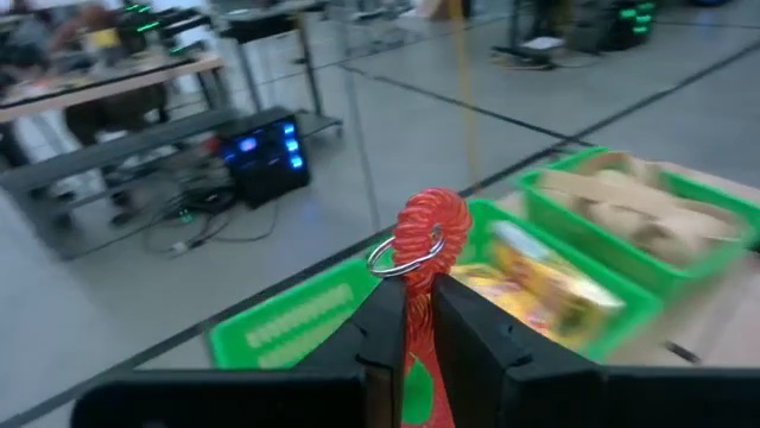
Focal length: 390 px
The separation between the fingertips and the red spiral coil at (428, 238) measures 1.4 centimetres.
